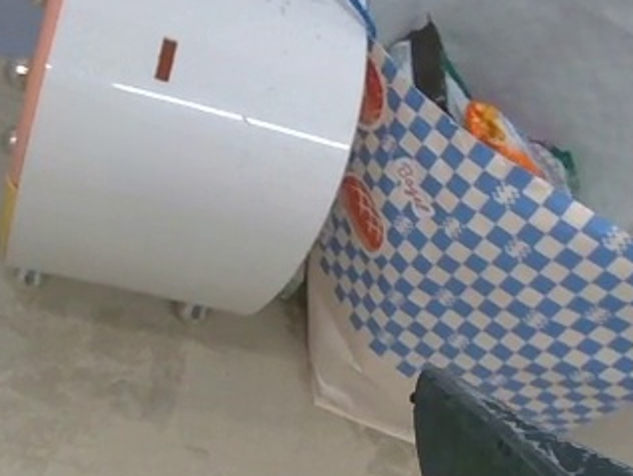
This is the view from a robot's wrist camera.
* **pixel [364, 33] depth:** 43.9 cm.
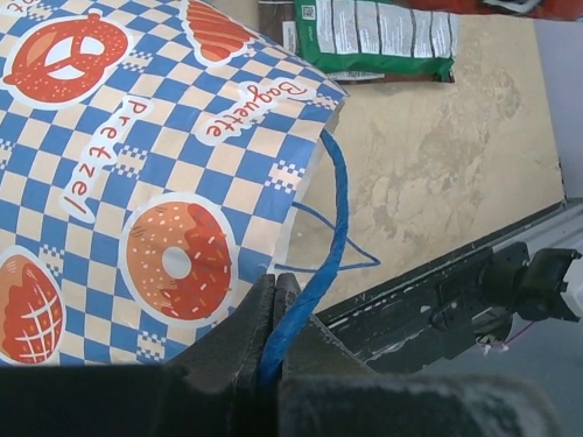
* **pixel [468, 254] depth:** 66.1 cm.
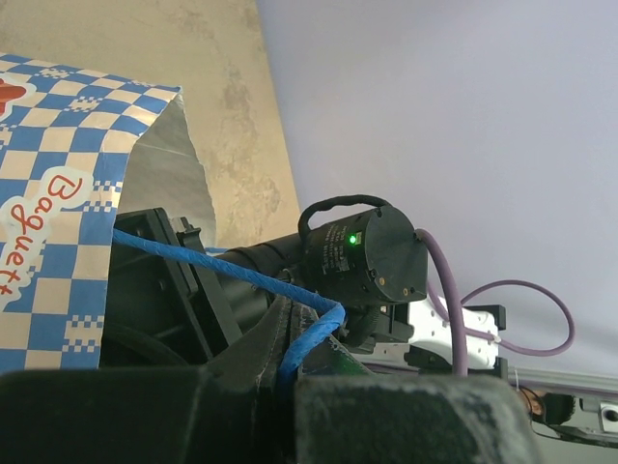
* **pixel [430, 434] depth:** 2.9 cm.
